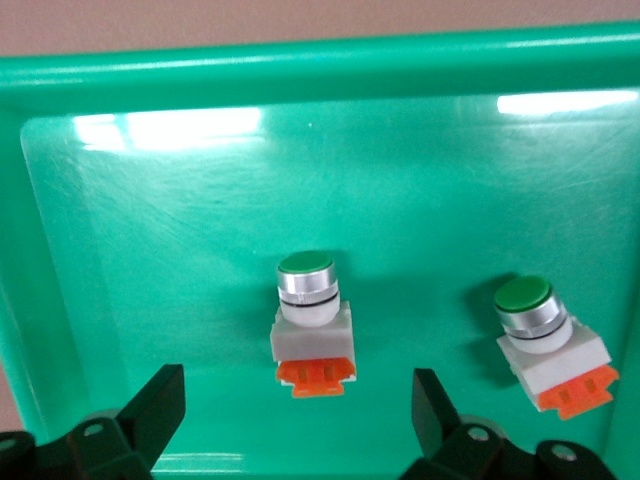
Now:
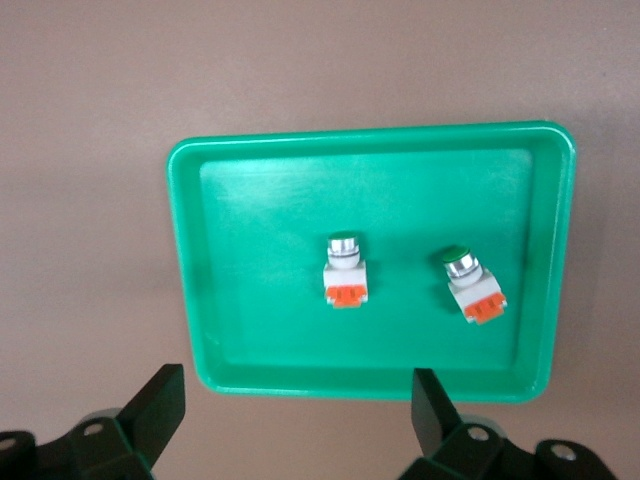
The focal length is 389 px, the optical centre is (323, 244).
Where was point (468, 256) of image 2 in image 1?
[550, 302]
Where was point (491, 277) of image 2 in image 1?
[593, 339]
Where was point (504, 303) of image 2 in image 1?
[613, 383]
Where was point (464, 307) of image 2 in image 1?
[538, 391]
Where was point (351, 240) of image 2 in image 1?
[323, 274]
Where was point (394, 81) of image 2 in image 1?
out of view
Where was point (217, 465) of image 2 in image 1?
out of view
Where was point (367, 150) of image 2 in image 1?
[353, 91]
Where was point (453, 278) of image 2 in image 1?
[517, 339]
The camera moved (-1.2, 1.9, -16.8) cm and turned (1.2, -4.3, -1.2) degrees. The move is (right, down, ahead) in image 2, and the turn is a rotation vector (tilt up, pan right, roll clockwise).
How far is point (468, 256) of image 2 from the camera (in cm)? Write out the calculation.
Same point in image 1: (550, 302)
Lens distortion: small
With the camera's turn undone = (550, 302) rotated by (-1.2, 4.3, 1.2) degrees = (590, 319)
Parallax in x = 590 − 468 = 122 px
Pixels from centre = 590 − 323 = 267 px
Depth = (focal length × move right − pixels from centre × move ahead) / parallax = (389 × (-1.2) − 267 × (-16.8)) / 122 = (-466.8 − (-4485.6)) / 122 = 4018.8 / 122 = 32.9 cm
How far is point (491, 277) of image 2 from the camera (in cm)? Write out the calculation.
Same point in image 1: (593, 339)
Lens distortion: small
With the camera's turn undone = (593, 339) rotated by (-1.2, 4.3, 1.2) degrees = (638, 360)
Parallax in x = 638 − 491 = 147 px
Pixels from centre = 638 − 323 = 315 px
Depth = (focal length × move right − pixels from centre × move ahead) / parallax = (389 × (-1.2) − 315 × (-16.8)) / 147 = (-466.8 − (-5292)) / 147 = 4825.2 / 147 = 32.8 cm
